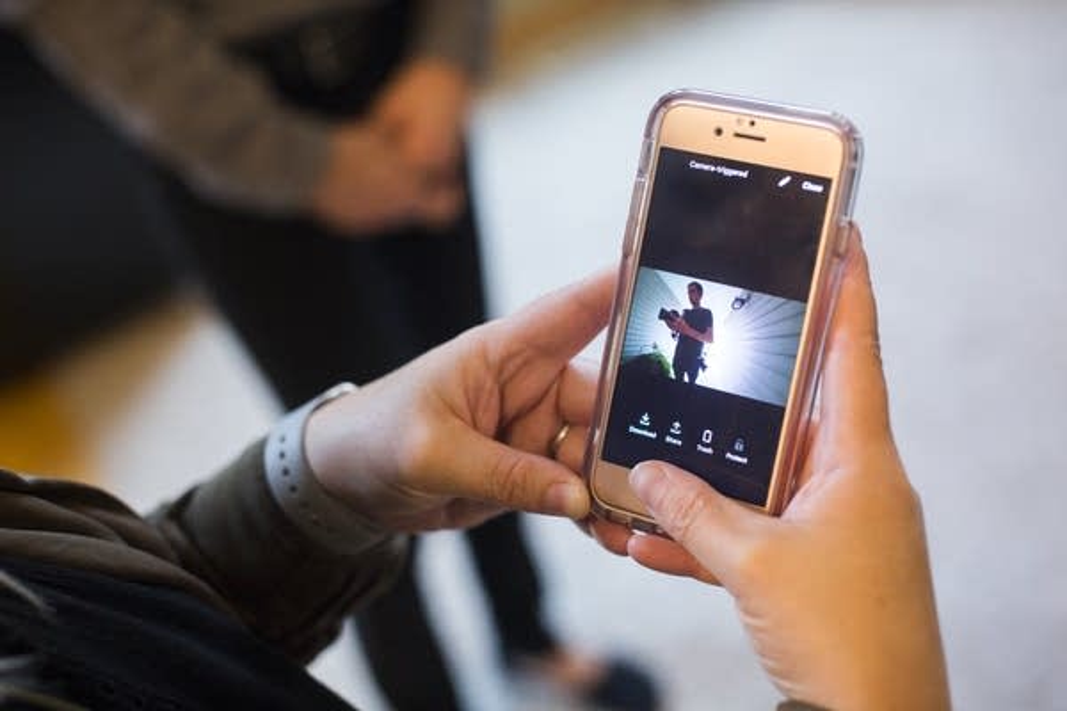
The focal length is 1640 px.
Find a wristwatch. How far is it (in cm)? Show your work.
Location: (308, 487)
Edges: (285, 416), (342, 553)
Size in the image = √((342 − 285)² + (553 − 416)²) = 148 px
Actual size ≈ 4.7 cm
Distance = focal length × actual size ÷ size in the image = 1640 × 4.7 ÷ 148 = 52.1 cm
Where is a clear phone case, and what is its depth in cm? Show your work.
Location: (815, 306)
Edges: (662, 534), (779, 103)
Size in the image = √((779 − 662)² + (534 − 103)²) = 447 px
Actual size ≈ 13.4 cm
Distance = focal length × actual size ÷ size in the image = 1640 × 13.4 ÷ 447 = 49.2 cm
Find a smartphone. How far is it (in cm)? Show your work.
Location: (721, 297)
Edges: (660, 532), (767, 105)
Size in the image = √((767 − 660)² + (532 − 105)²) = 440 px
Actual size ≈ 13.6 cm
Distance = focal length × actual size ÷ size in the image = 1640 × 13.6 ÷ 440 = 50.7 cm
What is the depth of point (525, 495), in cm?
50.8
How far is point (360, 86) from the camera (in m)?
0.704
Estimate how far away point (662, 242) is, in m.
0.512
